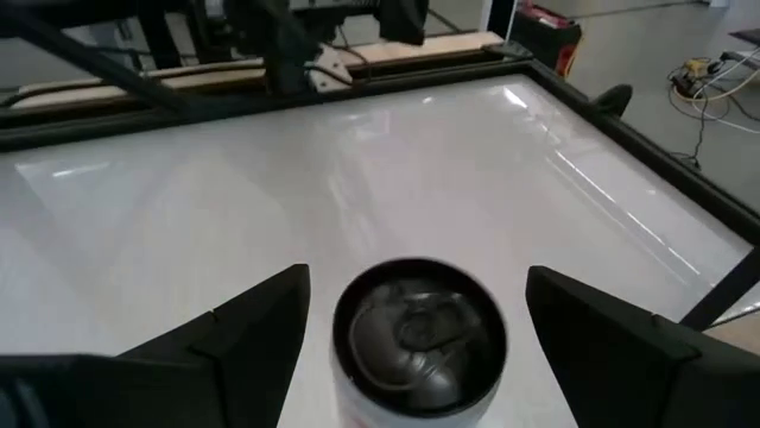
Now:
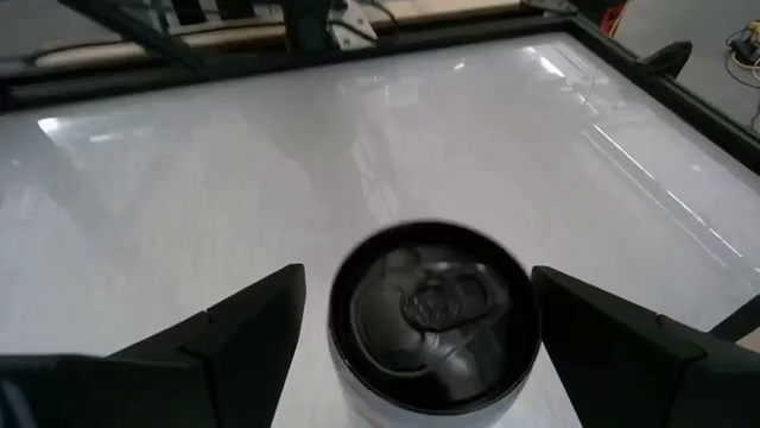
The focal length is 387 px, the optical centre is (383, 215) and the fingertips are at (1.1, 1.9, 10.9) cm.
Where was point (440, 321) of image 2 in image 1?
[425, 342]
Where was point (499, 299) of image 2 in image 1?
[472, 322]
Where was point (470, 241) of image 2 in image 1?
[447, 274]
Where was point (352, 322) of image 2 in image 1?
[351, 345]
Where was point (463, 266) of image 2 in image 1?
[442, 296]
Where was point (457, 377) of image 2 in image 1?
[439, 389]
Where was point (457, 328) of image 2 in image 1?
[438, 348]
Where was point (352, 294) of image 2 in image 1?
[350, 323]
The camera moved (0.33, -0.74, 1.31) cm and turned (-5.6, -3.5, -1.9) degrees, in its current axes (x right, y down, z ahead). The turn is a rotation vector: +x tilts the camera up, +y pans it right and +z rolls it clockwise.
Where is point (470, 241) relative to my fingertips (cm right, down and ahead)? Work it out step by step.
Match in image 1: (447, 274)
Lens distortion: small
Without the rotation = (447, 274) rotated by (5.6, 3.5, 1.9) degrees = (469, 239)
Disparity in y = 239 − 241 = -2 px, too small to triangulate
Estimated depth ≈ 10.8 cm
Right of the camera = (x − centre x) × depth / focal length = (470 − 383) × 10.8 / 387 = 2.4 cm
Down from the camera = (y − centre y) × depth / focal length = (241 − 215) × 10.8 / 387 = 0.7 cm
Offset = (right, down, depth) − fingertips = (2.4, 0.7, 10.8) − (1.1, 1.9, 10.9) = (1.3, -1.2, -0.1) cm
Between the fingers? maybe
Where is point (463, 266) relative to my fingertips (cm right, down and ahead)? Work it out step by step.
Match in image 1: (442, 296)
Lens distortion: small
Without the rotation = (442, 296) rotated by (5.6, 3.5, 1.9) degrees = (463, 260)
Disparity in y = 260 − 266 = -6 px, too small to triangulate
Estimated depth ≈ 10.5 cm
Right of the camera = (x − centre x) × depth / focal length = (463 − 383) × 10.5 / 387 = 2.2 cm
Down from the camera = (y − centre y) × depth / focal length = (266 − 215) × 10.5 / 387 = 1.4 cm
Offset = (right, down, depth) − fingertips = (2.2, 1.4, 10.5) − (1.1, 1.9, 10.9) = (1.1, -0.5, -0.4) cm
Between the fingers? yes
